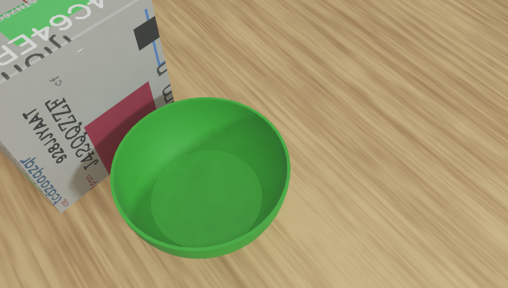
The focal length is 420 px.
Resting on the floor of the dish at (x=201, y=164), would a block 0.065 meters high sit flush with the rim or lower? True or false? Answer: False
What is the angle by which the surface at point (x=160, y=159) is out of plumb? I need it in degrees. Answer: 32
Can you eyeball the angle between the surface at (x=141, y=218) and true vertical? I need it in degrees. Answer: 28
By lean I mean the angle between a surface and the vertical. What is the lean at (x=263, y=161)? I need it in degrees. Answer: 29
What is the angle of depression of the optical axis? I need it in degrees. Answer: 55
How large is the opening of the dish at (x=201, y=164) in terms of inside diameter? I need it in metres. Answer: 0.095
